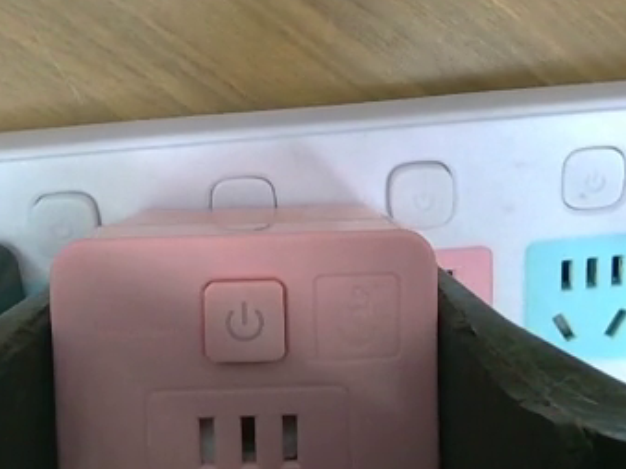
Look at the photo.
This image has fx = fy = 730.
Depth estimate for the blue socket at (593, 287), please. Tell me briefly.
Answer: It's about 7.0 inches away.
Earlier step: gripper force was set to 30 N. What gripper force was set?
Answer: 30 N
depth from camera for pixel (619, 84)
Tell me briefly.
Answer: I'd estimate 7.3 inches.
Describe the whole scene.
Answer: A pink block-shaped plug adapter with a power button and socket slots is between dark gripper fingers. Behind it is a white power strip with a row of buttons and pink and blue socket panels. The strip lies on a wood-grain surface.
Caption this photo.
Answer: Pink plug adapter over a white power strip
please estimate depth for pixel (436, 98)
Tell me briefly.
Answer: It's 7.3 inches away.
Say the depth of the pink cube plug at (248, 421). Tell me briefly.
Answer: Maybe 4.5 inches.
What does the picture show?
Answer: A gripper's dark fingers are on either side of a pink plug adapter in front of a white power strip on a wooden surface.
